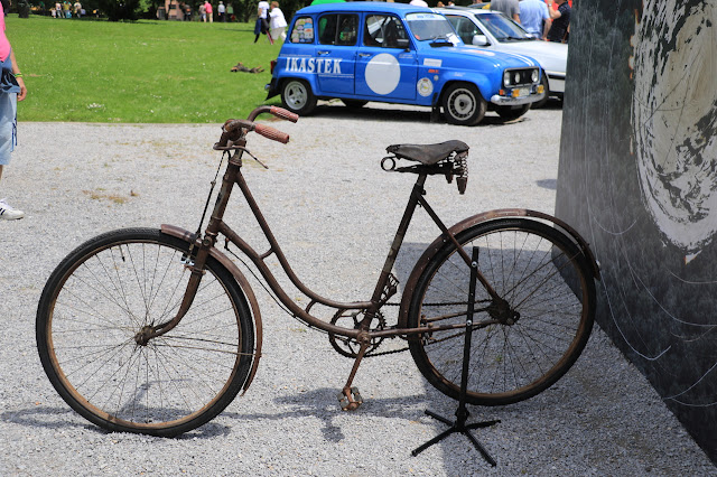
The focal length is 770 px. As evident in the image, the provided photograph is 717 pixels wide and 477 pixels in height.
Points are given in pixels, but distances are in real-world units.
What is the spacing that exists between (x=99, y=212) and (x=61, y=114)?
648 centimetres

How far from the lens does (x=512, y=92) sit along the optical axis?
12.4 m

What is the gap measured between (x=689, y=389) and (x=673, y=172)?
3.23 ft

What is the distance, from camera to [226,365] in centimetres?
409

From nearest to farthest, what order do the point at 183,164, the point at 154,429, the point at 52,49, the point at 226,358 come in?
the point at 154,429
the point at 226,358
the point at 183,164
the point at 52,49

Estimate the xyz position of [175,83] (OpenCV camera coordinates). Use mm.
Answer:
(-4277, -3623, 18016)

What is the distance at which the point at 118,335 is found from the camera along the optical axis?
4.46 meters

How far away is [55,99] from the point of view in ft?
47.7

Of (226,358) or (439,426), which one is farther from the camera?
(226,358)

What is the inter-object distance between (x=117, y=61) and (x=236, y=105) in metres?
9.90

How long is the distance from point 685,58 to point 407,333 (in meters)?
1.79

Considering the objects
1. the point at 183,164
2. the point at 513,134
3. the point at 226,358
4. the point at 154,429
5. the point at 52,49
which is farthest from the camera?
the point at 52,49

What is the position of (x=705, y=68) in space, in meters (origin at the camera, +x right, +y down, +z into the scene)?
(1.49, -0.73, 3.32)

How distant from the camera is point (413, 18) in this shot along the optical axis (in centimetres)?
1284

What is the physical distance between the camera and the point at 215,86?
57.6 feet

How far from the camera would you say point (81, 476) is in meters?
3.09

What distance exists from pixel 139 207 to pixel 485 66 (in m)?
6.80

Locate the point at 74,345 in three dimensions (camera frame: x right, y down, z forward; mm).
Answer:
(-1592, 600, 4324)

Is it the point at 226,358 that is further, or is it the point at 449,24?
the point at 449,24

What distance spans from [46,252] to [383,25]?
824 cm

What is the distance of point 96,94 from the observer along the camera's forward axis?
15.4 meters

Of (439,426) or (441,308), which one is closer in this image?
(439,426)

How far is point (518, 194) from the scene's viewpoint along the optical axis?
810 centimetres
